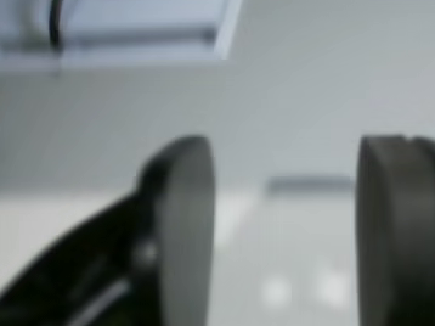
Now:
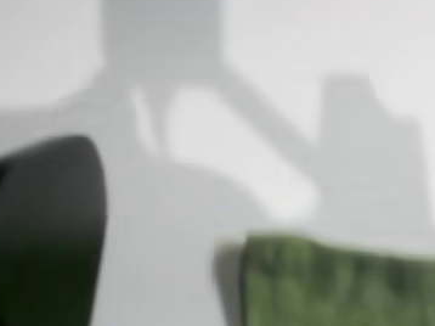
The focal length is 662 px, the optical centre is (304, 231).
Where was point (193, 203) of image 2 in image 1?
out of view
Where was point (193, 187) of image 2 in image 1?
out of view
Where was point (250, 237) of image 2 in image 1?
out of view
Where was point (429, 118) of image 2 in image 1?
out of view
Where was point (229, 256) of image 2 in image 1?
out of view
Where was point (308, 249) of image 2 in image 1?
out of view
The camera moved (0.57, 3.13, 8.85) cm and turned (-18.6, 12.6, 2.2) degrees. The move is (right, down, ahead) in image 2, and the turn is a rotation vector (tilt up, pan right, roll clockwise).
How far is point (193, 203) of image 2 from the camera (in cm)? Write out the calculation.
Same point in image 1: out of view, so can't triangulate
Depth ≈ 22.2 cm
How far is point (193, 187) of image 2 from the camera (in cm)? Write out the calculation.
Same point in image 1: out of view, so can't triangulate
Depth ≈ 22.3 cm
